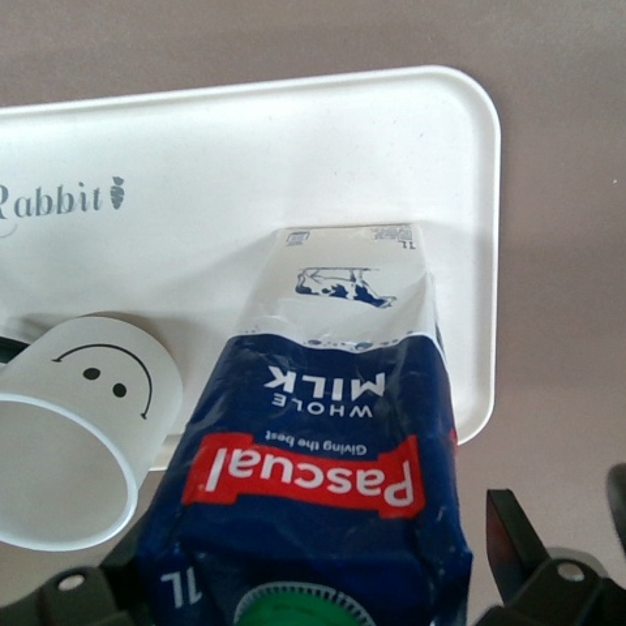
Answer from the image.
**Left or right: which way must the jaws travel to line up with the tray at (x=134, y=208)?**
left

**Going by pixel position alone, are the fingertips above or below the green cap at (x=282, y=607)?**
above

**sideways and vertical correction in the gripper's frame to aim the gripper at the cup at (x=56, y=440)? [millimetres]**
161 millimetres to the left, 22 millimetres down

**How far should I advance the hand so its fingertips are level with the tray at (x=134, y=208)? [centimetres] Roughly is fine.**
11 centimetres

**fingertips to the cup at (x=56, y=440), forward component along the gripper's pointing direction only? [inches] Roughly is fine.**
4 inches

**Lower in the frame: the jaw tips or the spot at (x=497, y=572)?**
the spot at (x=497, y=572)

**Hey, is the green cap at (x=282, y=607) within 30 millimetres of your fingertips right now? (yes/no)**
no

